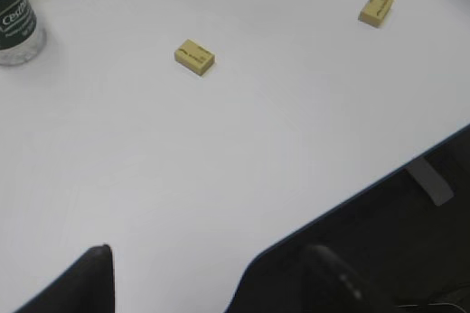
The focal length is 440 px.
Query: Before the grasp: does the small yellow eraser block near (191,55) fit within a 1 centimeter grip aperture?
(A) No
(B) Yes
Result: (A)
Query: how long is the thing, the small yellow eraser block near (191,55)
(A) 3 centimeters
(B) 2 centimeters
Result: (A)
Query: From where this photo was taken, how far away is the small yellow eraser block near (191,55)?
(A) 171 centimeters
(B) 19 centimeters
(C) 83 centimeters
(D) 40 centimeters
Result: (D)
